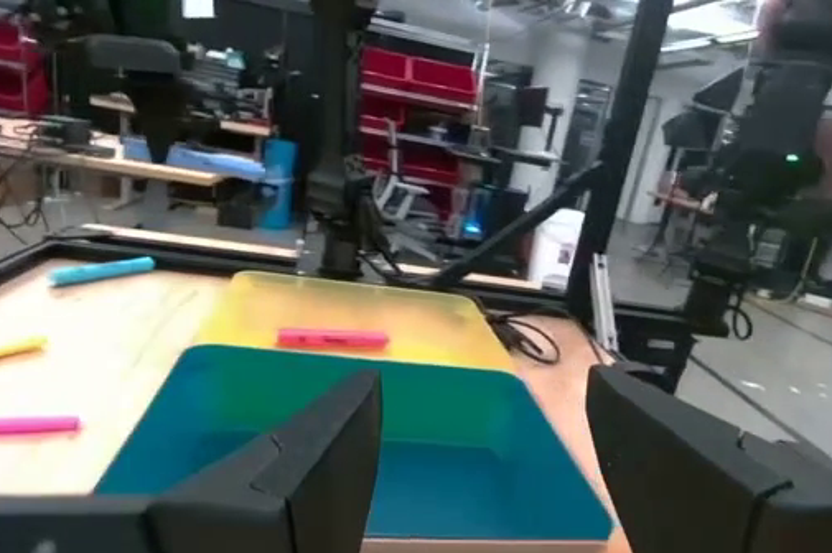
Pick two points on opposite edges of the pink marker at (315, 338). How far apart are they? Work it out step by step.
Physical size: about 11.5 cm
Edges: (277, 337), (387, 340)
Apparent size = sqrt((387 - 277)^2 + (340 - 337)^2) = 110 px
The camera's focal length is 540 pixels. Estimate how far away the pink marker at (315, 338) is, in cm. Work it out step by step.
Depth = focal length * physical size / apparent size = 540 * 11.5 / 110 = 56.5 cm
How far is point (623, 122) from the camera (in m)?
0.740
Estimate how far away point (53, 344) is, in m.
0.476
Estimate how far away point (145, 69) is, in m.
0.385
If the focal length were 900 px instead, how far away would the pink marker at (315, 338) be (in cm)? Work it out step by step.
Depth = focal length * physical size / apparent size = 900 * 11.5 / 110 = 94.1 cm
